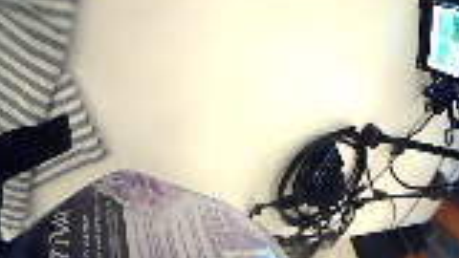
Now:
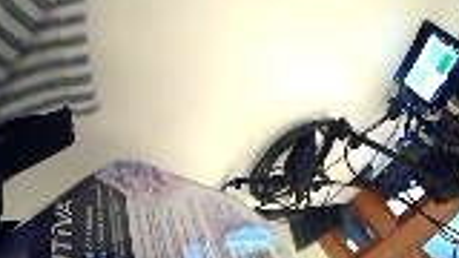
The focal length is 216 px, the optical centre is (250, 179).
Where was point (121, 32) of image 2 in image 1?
[111, 96]
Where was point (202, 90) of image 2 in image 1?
[192, 125]
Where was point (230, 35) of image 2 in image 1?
[198, 74]
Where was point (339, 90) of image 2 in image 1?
[356, 93]
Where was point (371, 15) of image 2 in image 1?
[347, 7]
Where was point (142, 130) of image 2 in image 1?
[151, 167]
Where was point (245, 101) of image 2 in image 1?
[239, 127]
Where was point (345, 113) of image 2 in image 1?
[374, 118]
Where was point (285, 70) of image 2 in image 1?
[269, 89]
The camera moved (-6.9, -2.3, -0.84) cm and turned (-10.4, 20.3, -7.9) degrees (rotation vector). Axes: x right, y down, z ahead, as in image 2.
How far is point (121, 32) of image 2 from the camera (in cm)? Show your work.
Same point in image 1: (111, 96)
Lens distortion: too large to triangulate
Depth by eye: about 9.6 cm
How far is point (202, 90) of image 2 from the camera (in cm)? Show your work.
Same point in image 1: (192, 125)
Lens distortion: too large to triangulate
Depth by eye: about 16.1 cm
